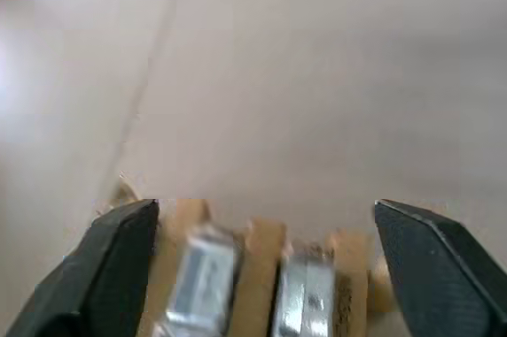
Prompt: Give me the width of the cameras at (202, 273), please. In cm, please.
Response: Approximately 2.4 centimeters.

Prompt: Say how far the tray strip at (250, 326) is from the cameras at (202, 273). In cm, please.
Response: That's roughly 3.2 centimeters.

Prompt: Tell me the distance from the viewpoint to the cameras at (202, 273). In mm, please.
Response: It's roughly 152 millimeters from the lens.

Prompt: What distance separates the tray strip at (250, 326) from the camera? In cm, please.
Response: About 15.3 centimeters from the camera.

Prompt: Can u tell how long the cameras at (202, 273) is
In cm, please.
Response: I'd guess 4.6 centimeters.

